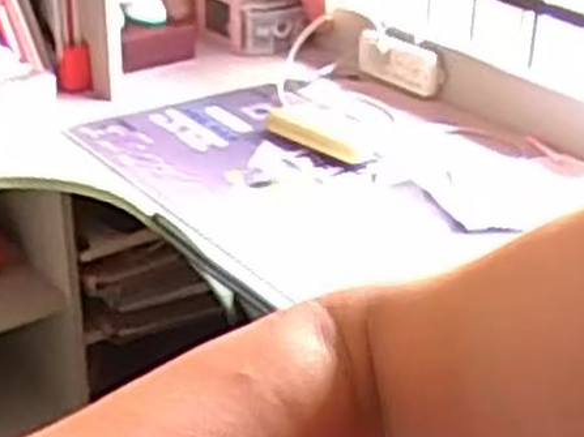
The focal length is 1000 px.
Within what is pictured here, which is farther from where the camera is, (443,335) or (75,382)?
(75,382)

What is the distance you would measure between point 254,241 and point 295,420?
107.9 cm

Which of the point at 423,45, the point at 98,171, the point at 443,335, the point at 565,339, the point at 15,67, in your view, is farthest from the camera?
the point at 423,45

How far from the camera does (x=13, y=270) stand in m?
1.64

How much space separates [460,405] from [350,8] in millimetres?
1545

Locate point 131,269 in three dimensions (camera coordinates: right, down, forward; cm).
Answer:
(-24.6, 7.9, 157.7)

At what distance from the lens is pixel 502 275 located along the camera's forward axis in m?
0.32

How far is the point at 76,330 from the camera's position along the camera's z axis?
5.079ft

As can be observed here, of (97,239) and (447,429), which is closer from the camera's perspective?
(447,429)

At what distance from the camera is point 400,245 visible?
4.779 ft

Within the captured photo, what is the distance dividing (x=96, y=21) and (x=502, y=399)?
137.9 cm

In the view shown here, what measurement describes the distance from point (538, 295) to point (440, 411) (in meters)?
0.06

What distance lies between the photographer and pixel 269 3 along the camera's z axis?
1.90 metres

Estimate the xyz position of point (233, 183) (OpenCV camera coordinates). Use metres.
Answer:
(-0.080, -0.049, 1.404)

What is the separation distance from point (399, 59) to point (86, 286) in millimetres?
654

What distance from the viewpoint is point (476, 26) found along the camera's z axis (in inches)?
61.61

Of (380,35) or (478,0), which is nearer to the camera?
(478,0)

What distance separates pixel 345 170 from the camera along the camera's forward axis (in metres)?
1.43

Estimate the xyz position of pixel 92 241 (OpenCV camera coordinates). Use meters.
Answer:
(-0.294, 0.035, 1.519)

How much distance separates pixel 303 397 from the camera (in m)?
0.33

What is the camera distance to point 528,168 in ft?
4.83

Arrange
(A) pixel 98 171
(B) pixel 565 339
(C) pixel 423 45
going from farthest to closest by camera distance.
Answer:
(C) pixel 423 45 → (A) pixel 98 171 → (B) pixel 565 339

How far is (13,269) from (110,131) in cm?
30.2
